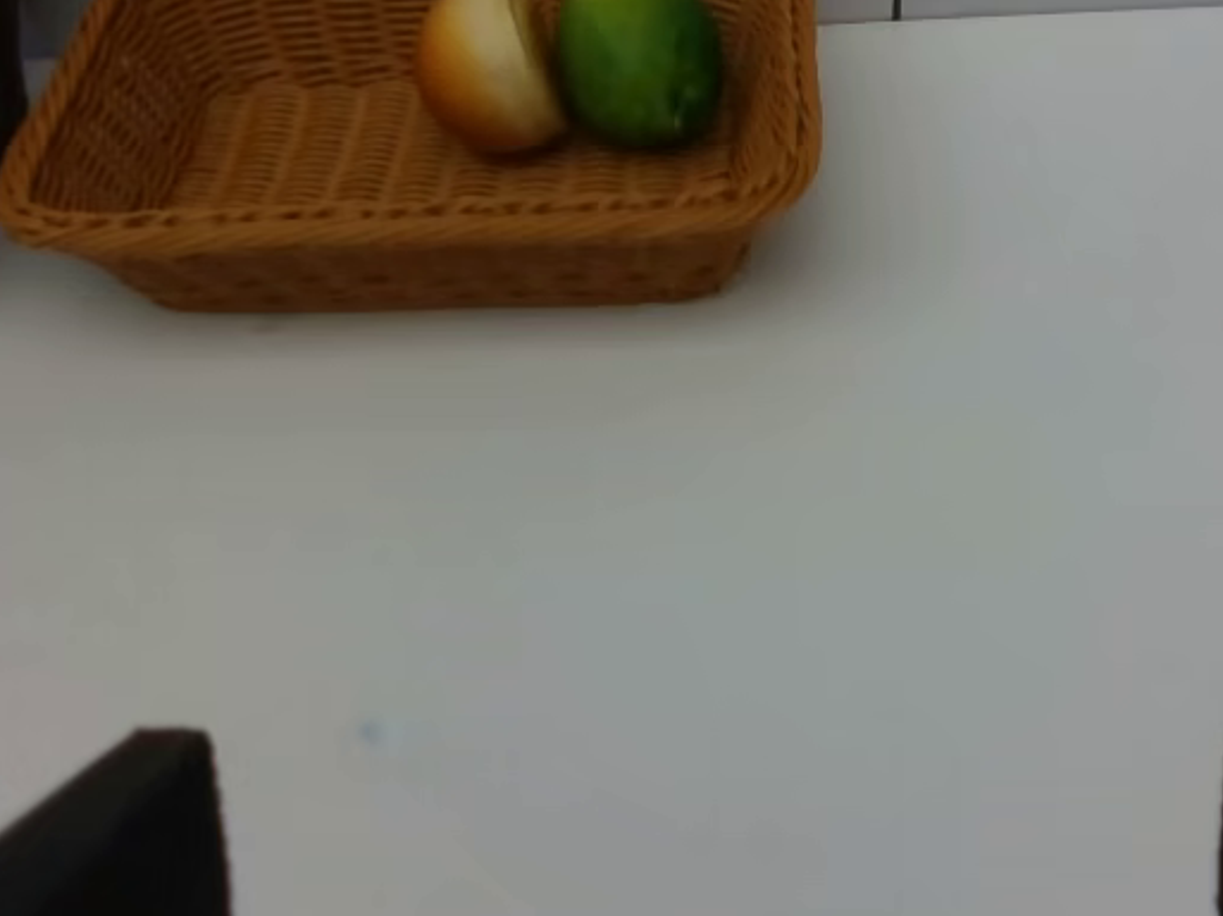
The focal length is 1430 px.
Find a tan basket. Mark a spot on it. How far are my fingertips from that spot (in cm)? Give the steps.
Where the fingertips would meet: pixel (726, 790), depth ≈ 12.0 cm
Tan basket: pixel (387, 246), depth ≈ 46.3 cm
Forward = object depth − fingertip depth = 46.3 − 12.0 = 34.3 cm
Right of the fingertips ≈ -9.6 cm
Down from the fingertips ≈ -8.7 cm
Distance = √(forward² + right² + down²) = √(34.3² + (-9.6)² + (-8.7)²) = 36.7 cm
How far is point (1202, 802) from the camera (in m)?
0.37
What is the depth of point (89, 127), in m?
0.53
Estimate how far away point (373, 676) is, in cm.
41.4
